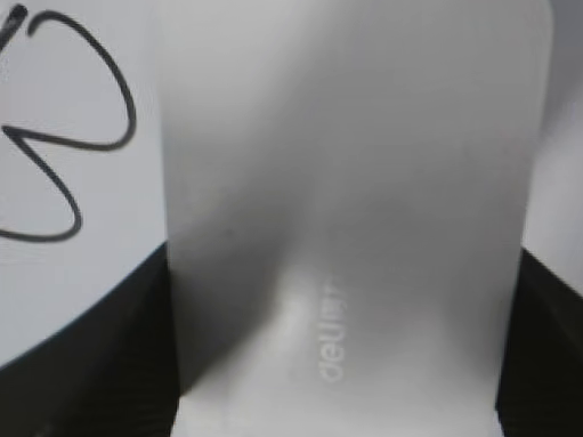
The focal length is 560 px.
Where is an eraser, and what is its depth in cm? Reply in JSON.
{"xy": [355, 187], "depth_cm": 9.2}
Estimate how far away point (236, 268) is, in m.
0.10
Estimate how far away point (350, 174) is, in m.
0.09
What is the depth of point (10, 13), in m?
0.16
